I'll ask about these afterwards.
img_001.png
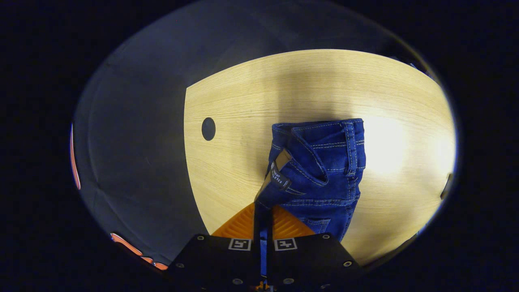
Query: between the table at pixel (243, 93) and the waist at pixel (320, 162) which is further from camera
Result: table
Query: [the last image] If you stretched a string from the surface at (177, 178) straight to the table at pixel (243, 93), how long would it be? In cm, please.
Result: 30
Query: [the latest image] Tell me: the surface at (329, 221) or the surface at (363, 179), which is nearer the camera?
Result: surface at (329, 221)
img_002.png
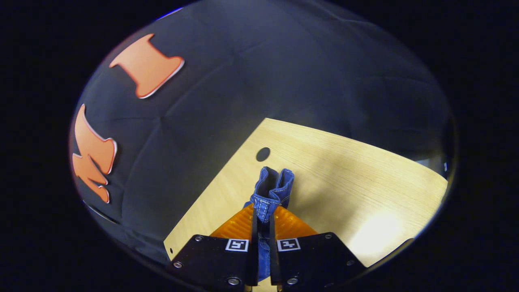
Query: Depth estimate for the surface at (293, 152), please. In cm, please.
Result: 32
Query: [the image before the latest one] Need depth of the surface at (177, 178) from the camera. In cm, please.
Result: 30
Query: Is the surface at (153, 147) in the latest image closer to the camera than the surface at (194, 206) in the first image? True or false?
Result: true
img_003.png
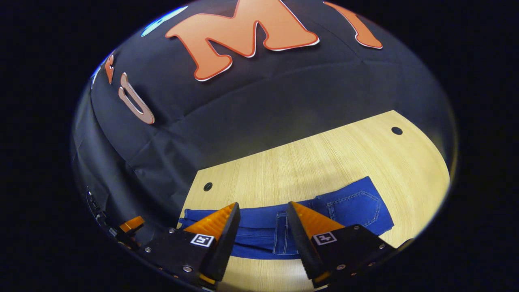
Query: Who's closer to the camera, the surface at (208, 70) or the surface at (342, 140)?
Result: surface at (208, 70)
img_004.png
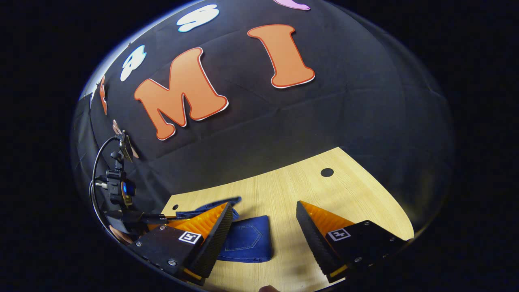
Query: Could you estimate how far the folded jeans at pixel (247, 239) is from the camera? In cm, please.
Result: 29
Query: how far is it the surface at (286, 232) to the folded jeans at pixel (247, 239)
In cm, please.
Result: 11
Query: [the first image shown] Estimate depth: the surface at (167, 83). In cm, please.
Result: 22
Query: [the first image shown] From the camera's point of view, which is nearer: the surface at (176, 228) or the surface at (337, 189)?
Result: surface at (337, 189)
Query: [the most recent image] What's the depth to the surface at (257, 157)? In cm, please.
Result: 53
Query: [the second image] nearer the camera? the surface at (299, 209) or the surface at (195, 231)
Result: surface at (299, 209)
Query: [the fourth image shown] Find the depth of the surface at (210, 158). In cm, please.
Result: 51
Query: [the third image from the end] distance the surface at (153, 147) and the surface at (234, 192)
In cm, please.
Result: 28
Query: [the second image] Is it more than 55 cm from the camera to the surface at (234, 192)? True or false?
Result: false
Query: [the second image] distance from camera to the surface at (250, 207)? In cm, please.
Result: 13
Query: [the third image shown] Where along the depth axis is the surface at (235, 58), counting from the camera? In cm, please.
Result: 24
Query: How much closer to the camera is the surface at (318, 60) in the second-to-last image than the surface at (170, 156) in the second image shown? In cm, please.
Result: 9
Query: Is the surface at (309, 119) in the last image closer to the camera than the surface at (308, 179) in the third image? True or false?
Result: false
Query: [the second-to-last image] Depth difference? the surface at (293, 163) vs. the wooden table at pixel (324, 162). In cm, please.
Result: 6
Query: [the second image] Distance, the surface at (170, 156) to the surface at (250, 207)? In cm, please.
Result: 34
